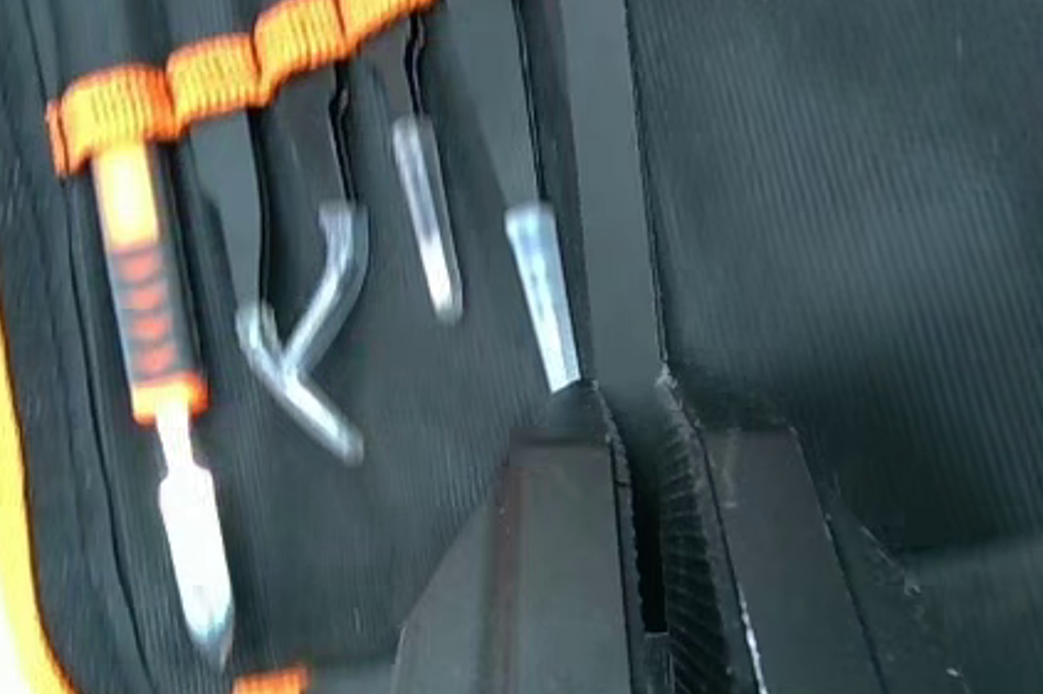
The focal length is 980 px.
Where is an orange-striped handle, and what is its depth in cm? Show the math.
Location: (134, 198)
Edges: (125, 148), (170, 403)
Size in pixels = √((170 - 125)² + (403 - 148)²) = 259 px
True size ≈ 3.6 cm
Depth = focal length · true size / size in pixels = 980 · 3.6 / 259 = 13.6 cm
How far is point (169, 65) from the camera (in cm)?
13.6
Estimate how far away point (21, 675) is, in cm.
13.9
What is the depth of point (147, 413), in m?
0.130
